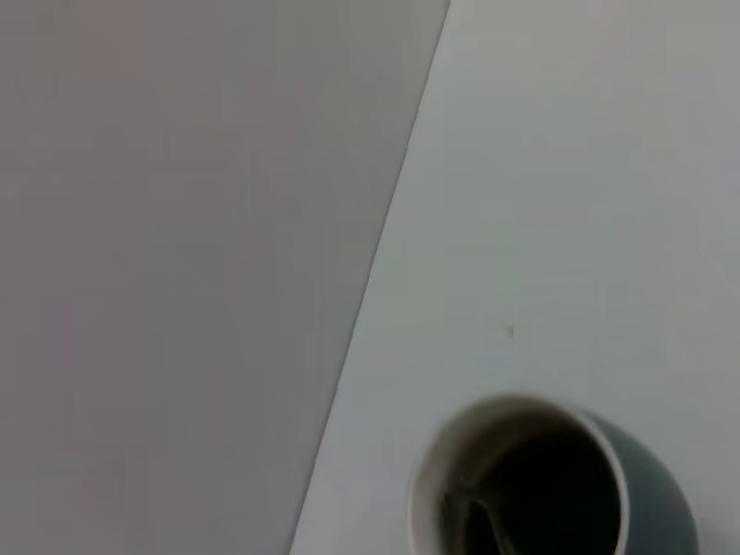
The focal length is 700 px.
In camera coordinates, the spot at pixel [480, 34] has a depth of 0.479 m.
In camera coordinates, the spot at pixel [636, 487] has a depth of 0.229 m.
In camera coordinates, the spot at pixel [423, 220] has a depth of 0.437 m.
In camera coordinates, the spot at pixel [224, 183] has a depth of 0.354 m.
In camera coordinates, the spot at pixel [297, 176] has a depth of 0.397 m.
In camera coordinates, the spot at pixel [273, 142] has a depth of 0.381 m.
